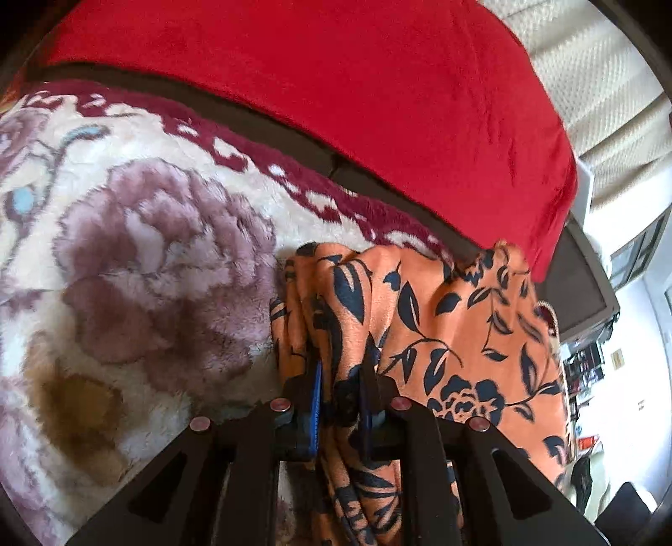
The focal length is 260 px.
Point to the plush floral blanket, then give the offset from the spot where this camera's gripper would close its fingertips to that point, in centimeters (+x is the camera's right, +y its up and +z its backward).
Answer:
(139, 235), offset (-8.7, 5.7, 4.0)

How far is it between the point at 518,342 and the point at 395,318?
111mm

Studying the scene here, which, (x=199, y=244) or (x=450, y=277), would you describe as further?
(x=450, y=277)

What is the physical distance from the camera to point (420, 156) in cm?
31.1

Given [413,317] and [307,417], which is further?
[413,317]

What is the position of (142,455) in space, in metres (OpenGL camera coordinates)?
(-0.068, -0.061, -0.058)

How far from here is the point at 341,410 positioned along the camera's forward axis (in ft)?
0.319

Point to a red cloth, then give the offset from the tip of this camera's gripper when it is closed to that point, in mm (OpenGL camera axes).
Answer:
[336,97], offset (4, 245, -101)

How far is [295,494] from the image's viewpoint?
0.090 metres

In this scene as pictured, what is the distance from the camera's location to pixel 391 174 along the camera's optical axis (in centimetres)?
30.9

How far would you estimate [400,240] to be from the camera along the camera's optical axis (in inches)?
10.33

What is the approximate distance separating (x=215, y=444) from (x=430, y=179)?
0.385m

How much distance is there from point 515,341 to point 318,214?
0.182 metres

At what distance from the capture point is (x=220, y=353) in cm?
10.1

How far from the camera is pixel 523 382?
0.142 metres

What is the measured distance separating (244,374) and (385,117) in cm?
31.3

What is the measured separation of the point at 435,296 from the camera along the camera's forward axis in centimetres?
15.9

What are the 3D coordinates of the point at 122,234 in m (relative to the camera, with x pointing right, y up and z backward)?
(-0.092, 0.023, -0.084)

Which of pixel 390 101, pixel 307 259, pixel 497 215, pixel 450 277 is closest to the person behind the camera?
pixel 307 259
